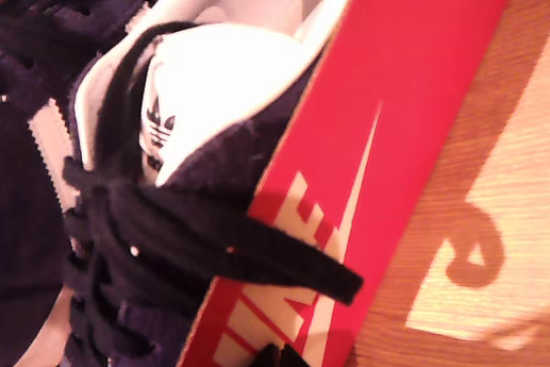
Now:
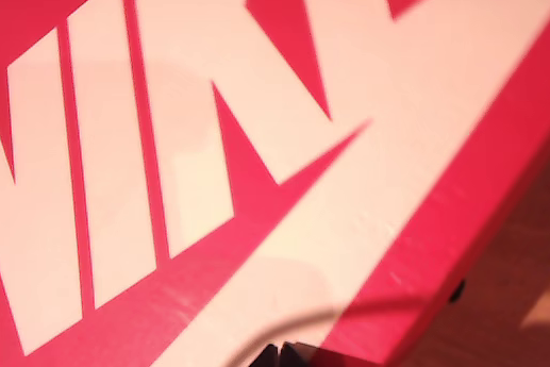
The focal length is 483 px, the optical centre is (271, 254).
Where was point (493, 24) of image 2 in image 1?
out of view
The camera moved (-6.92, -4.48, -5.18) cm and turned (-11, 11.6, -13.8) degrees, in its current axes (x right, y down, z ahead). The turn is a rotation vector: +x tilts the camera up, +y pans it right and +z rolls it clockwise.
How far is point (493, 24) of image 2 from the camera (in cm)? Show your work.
In image 1: out of view, so can't triangulate
Depth: about 13.8 cm
